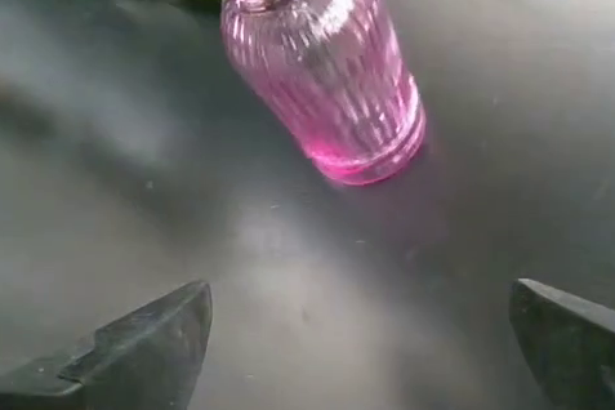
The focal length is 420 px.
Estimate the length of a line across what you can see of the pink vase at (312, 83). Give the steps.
Physical size ≈ 5.9 cm
Edge pixels: (265, 102), (399, 51)
Size in pixels = √((399 - 265)² + (102 - 51)²) = 143 px
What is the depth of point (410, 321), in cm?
19.4
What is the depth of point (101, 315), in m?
0.257
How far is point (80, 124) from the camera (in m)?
0.323
